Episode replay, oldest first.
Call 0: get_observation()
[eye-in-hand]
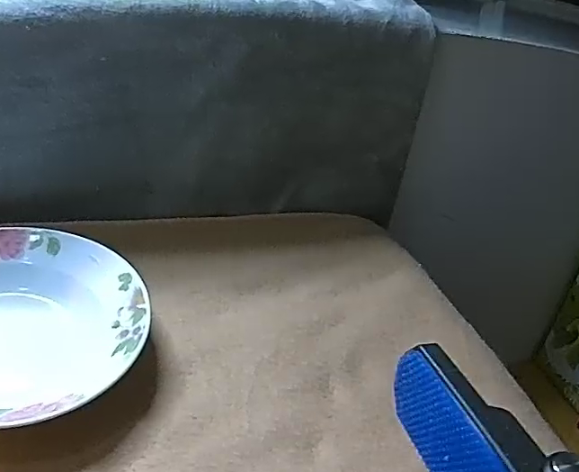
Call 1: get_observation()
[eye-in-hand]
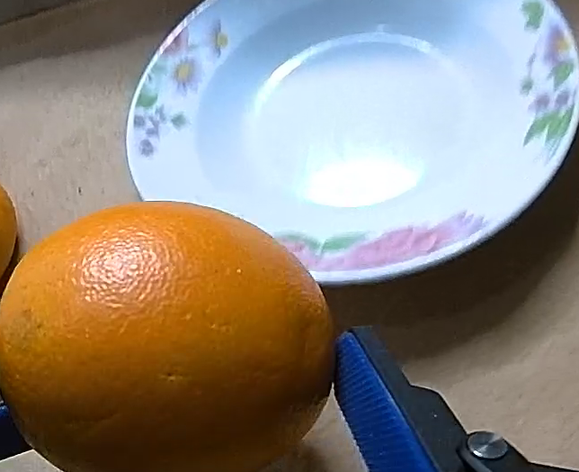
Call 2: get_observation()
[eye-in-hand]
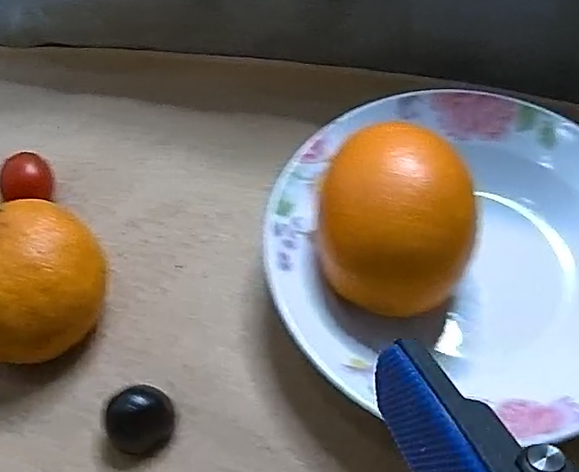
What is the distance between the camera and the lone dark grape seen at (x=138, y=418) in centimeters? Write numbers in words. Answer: eighteen centimetres
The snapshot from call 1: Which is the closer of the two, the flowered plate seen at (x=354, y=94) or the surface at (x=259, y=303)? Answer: the surface at (x=259, y=303)
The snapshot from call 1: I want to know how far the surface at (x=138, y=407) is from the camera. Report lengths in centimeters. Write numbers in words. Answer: nine centimetres
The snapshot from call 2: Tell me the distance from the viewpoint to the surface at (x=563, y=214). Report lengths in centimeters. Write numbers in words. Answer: twenty-four centimetres
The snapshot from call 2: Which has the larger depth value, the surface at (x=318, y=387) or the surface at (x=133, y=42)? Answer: the surface at (x=133, y=42)
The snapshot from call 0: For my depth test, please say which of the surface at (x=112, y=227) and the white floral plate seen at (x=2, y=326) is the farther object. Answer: the surface at (x=112, y=227)
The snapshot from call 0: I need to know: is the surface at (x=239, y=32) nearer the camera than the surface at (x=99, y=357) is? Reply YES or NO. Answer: NO
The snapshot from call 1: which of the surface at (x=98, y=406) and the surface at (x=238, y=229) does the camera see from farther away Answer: the surface at (x=238, y=229)
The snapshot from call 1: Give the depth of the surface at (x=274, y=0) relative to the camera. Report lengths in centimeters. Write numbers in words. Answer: twenty-five centimetres
